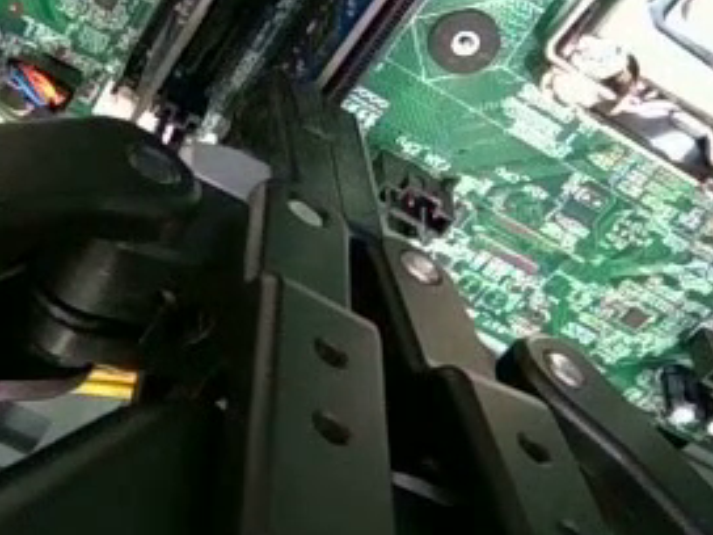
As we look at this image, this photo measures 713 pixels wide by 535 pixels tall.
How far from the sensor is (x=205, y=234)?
0.12 meters

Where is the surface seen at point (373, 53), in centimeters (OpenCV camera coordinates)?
(0.3, -3.6, 17.6)

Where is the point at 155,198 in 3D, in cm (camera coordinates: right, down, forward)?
(-2.2, -0.7, 11.0)

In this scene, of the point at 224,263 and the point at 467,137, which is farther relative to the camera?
the point at 467,137

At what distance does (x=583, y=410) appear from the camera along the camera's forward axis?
0.397 feet

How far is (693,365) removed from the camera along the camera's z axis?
223mm

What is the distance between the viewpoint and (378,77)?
0.18m

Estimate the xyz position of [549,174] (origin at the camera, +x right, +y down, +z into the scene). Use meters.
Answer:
(0.035, -0.017, 0.197)

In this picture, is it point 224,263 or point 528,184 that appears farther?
point 528,184

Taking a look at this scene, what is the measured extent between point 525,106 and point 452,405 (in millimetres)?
97

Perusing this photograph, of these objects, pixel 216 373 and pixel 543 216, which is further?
pixel 543 216

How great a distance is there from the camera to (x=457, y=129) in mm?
191

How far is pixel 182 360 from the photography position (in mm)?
109

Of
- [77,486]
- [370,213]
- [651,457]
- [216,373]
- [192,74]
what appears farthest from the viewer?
[192,74]

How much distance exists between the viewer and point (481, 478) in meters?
0.09

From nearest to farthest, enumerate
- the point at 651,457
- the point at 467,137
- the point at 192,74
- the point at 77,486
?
the point at 77,486 < the point at 651,457 < the point at 192,74 < the point at 467,137

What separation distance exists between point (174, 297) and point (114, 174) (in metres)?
0.01

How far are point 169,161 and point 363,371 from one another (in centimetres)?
3.7

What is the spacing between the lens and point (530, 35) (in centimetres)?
18.0

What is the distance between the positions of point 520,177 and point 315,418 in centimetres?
11.9

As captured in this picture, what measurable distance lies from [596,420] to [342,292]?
1.28 inches

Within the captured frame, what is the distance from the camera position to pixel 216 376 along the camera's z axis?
9.8cm

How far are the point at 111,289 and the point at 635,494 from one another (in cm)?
5.9
